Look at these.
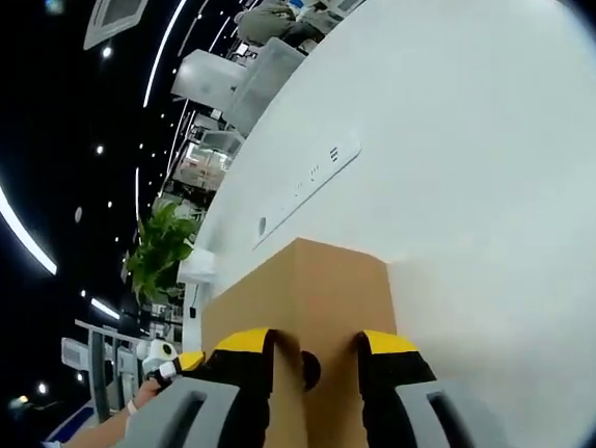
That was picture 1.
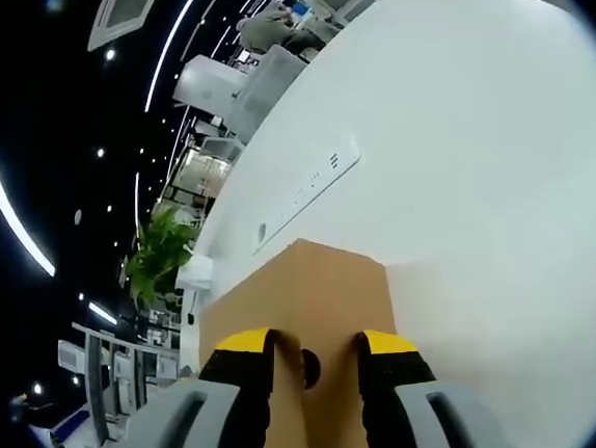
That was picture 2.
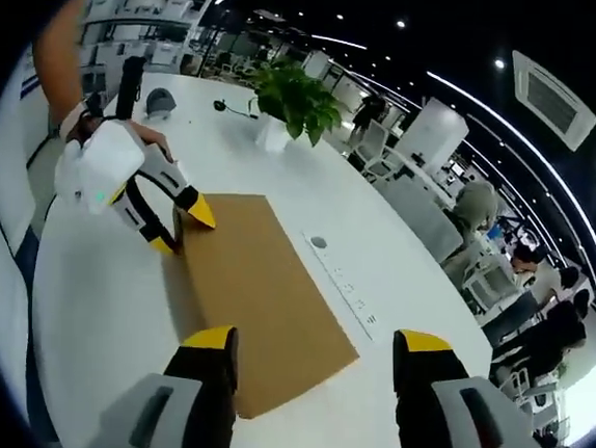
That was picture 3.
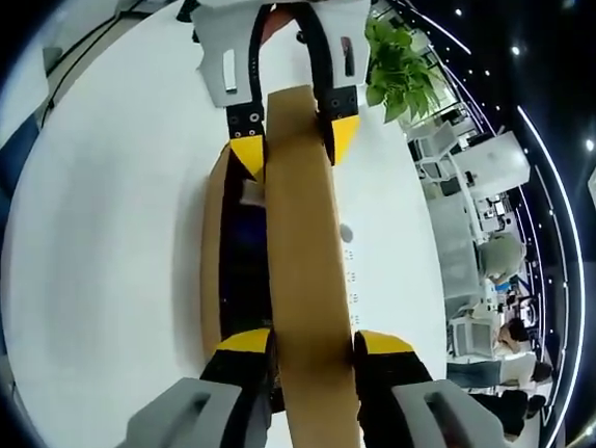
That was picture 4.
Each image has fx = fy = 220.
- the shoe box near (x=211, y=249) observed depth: 8.6 in
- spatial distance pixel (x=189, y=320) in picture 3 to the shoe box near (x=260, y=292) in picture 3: 4.7 in
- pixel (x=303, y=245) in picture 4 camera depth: 4.5 in
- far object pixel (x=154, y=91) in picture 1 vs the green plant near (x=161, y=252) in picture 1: pixel (x=154, y=91) in picture 1
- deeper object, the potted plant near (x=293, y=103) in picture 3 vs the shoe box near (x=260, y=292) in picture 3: the potted plant
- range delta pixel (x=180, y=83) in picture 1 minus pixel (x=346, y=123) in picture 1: 148.5 in
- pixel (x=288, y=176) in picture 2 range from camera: 16.5 in
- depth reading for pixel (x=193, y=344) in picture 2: 32.2 in
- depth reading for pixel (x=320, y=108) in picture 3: 24.7 in
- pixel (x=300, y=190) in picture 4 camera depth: 5.0 in
